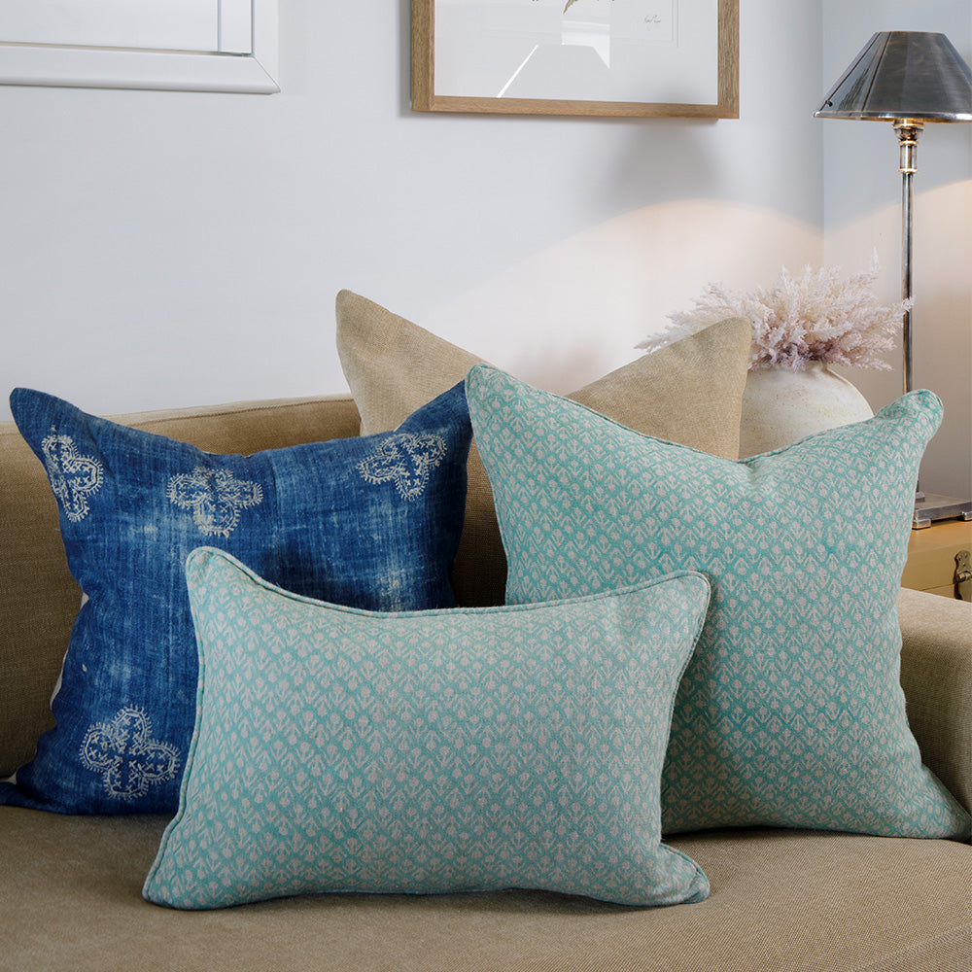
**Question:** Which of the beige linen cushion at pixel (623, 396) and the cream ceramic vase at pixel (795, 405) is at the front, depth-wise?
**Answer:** beige linen cushion

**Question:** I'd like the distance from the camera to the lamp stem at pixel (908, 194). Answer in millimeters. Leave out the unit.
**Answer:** 2476

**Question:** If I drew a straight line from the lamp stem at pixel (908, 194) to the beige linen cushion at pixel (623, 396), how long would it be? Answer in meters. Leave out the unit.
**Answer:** 0.774

